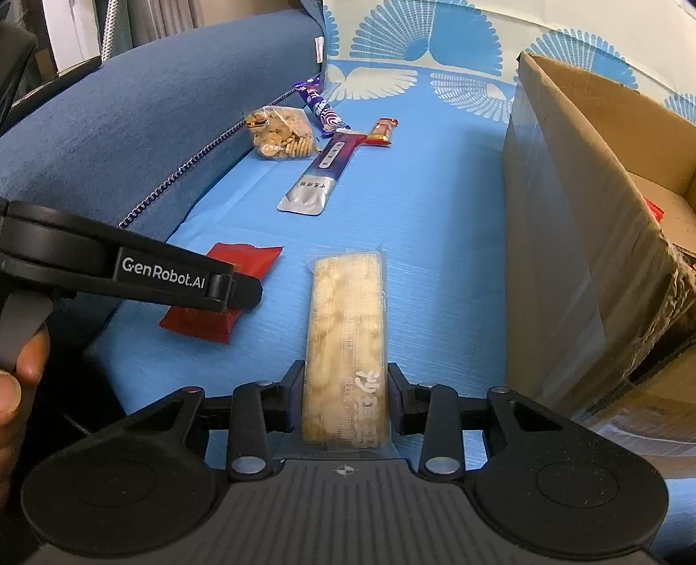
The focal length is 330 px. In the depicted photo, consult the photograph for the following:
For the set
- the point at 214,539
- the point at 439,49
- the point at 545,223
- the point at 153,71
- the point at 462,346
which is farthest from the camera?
the point at 439,49

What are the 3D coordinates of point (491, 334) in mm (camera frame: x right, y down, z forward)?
(88, 31, 186)

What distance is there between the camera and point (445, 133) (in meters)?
0.37

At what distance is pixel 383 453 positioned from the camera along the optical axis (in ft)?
0.38

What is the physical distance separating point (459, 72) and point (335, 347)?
0.57 m

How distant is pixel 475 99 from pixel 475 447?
531 mm

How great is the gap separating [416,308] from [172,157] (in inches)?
10.01

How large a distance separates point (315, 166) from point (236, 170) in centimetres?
9.7

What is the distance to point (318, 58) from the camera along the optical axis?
0.48 m

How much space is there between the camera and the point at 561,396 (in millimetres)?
90

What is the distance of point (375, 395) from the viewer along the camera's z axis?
124mm

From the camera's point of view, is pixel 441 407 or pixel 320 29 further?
pixel 320 29

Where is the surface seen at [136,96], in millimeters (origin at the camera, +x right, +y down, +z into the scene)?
(-180, -161, 204)

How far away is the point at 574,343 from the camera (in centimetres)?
8.8

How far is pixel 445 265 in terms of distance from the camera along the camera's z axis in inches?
8.90

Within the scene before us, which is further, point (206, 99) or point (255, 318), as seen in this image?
point (206, 99)

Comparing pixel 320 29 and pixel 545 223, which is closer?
pixel 545 223

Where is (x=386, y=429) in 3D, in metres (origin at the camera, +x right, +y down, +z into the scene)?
(0.015, 0.057, 0.118)

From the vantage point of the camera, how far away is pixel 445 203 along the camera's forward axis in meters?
0.27

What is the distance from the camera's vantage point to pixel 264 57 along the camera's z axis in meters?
0.35

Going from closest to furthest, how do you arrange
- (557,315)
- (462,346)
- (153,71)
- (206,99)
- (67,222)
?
(67,222)
(557,315)
(462,346)
(153,71)
(206,99)

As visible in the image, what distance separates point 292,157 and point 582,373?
13.14 inches

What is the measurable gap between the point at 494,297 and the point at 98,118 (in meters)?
0.32
